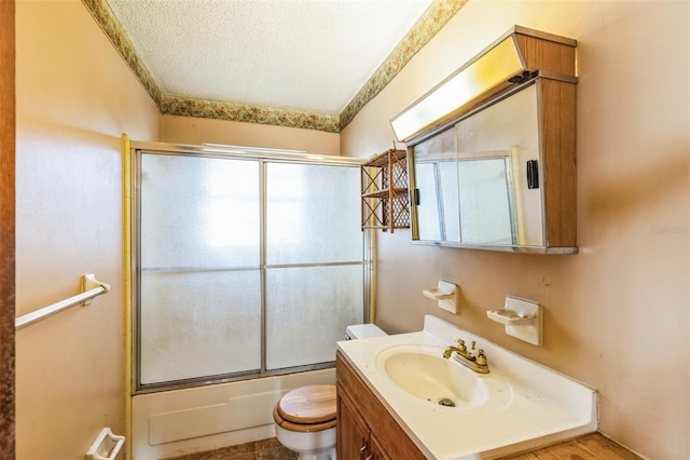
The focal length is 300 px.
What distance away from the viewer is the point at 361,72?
208 cm

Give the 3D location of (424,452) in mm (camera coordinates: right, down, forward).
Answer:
(187, 524, 709)

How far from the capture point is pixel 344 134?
2789 mm

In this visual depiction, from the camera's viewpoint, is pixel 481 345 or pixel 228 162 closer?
pixel 481 345

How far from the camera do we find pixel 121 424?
5.50ft

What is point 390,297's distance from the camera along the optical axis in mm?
1971

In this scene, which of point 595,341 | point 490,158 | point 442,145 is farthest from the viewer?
point 442,145

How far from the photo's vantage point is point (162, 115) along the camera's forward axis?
96.5 inches

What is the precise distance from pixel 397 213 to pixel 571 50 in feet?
3.43

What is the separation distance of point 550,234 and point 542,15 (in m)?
0.69

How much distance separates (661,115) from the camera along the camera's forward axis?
2.18ft

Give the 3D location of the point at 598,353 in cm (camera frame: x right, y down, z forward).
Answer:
(67, 32, 79)

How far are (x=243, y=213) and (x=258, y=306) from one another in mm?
630

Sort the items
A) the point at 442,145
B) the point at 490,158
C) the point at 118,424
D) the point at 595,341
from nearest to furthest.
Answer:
1. the point at 595,341
2. the point at 490,158
3. the point at 442,145
4. the point at 118,424

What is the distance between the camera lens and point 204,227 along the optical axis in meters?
1.92

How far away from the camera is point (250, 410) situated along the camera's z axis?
1956 mm

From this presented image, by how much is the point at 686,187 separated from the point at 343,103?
7.62ft

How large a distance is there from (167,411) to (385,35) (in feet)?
8.31

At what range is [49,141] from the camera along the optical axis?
3.29ft

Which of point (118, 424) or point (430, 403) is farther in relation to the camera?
point (118, 424)

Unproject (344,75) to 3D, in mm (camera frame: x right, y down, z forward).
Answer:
(-4, -1087, 2115)

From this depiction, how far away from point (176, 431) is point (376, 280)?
5.11 feet

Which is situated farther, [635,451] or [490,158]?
[490,158]
